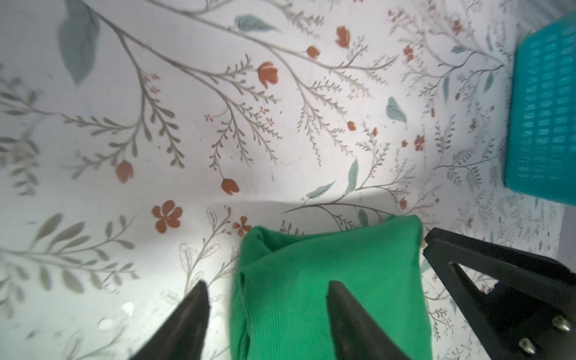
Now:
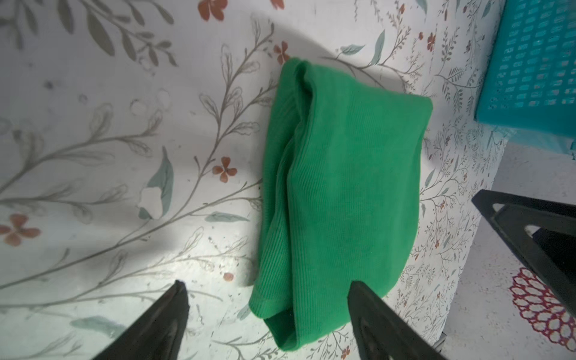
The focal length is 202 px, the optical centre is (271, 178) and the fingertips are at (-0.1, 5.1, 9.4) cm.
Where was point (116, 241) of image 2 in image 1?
out of view
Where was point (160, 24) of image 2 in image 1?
[122, 253]
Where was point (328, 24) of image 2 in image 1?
[289, 182]
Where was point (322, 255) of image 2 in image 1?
out of view
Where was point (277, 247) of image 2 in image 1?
out of view
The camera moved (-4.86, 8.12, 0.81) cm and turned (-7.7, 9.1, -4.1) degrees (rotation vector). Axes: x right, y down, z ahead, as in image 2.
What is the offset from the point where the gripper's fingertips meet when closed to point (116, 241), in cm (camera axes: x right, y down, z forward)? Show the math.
Match in image 1: out of view, so can't triangulate
Estimated depth ≈ 9.7 cm
Right of the camera = (x - centre x) × depth / focal length = (116 - 271) × 9.7 / 202 = -7.4 cm
Down from the camera = (y - centre y) × depth / focal length = (241 - 178) × 9.7 / 202 = 3.0 cm
From the fingertips = (right, down, depth) - fingertips = (-7.4, 3.0, 9.7) - (-0.1, 5.1, 9.4) = (-7.3, -2.1, 0.3) cm
Between the fingers? no
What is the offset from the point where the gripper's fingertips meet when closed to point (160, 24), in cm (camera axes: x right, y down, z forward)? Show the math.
Match in image 1: (122, 253)
Lens distortion: small
Without the rotation = (122, 253) rotated by (7.7, -9.1, 4.1) degrees = (68, 219)
Parallax in y = 219 - 24 = 195 px
Pixels from centre = 219 - 178 = 41 px
Depth = (focal length × move down - pixels from centre × move ahead) / parallax = (202 × 8.12 - 41 × 0.81) / 195 = (1640.24 - 33.21) / 195 = 1607.03 / 195 = 8.2 cm
Right of the camera ≈ -4.5 cm
Down from the camera ≈ -5.9 cm
From the fingertips = (right, down, depth) - fingertips = (-4.5, -5.9, 8.2) - (-0.1, 5.1, 9.4) = (-4.4, -11.0, -1.2) cm
Between the fingers? no
